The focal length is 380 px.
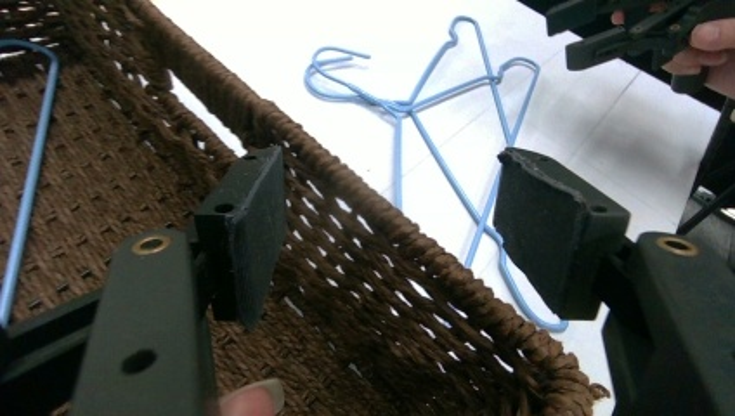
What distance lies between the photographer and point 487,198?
0.306 metres

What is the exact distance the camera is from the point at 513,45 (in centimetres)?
46.6

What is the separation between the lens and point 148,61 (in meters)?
0.196

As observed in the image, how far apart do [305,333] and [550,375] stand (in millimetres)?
137

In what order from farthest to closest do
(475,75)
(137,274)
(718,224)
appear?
(718,224)
(475,75)
(137,274)

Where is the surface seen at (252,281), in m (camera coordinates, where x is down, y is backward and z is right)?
(0.017, -0.085, -0.026)

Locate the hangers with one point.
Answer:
[451, 92]

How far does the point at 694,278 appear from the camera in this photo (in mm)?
65

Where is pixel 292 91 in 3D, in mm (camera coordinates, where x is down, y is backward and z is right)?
(-103, -330, -66)

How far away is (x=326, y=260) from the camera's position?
166 millimetres

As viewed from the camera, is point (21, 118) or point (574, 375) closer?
point (574, 375)

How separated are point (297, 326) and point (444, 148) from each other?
7.85 inches

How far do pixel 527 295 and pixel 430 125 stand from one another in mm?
168

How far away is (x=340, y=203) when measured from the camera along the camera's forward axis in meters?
0.145

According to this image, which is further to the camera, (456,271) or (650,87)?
(650,87)

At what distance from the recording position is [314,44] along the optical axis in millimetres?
377

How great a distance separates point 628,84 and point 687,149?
0.372 feet

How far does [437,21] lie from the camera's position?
0.462 m
